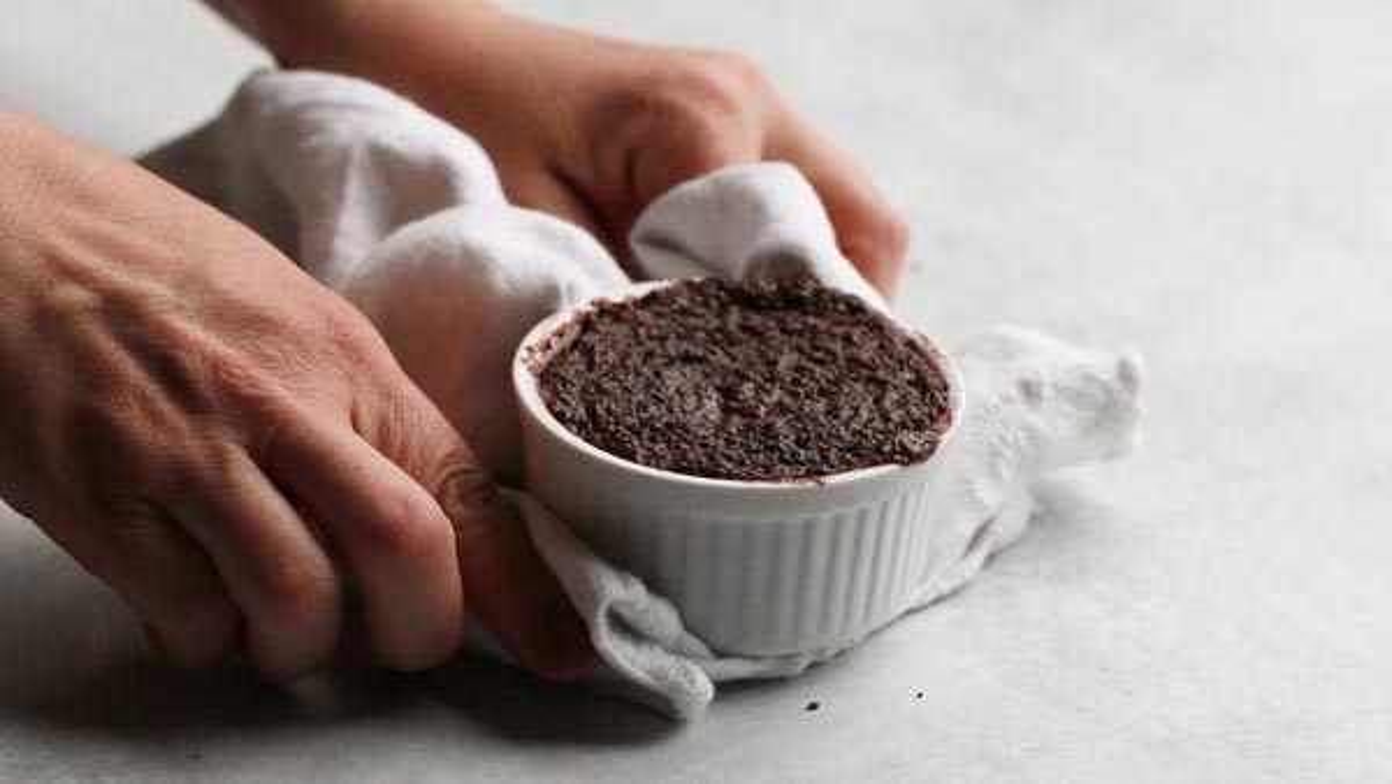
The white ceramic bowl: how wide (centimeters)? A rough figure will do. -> 8
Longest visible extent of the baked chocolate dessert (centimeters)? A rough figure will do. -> 8
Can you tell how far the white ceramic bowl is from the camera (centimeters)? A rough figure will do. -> 57
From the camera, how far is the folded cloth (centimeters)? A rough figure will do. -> 62
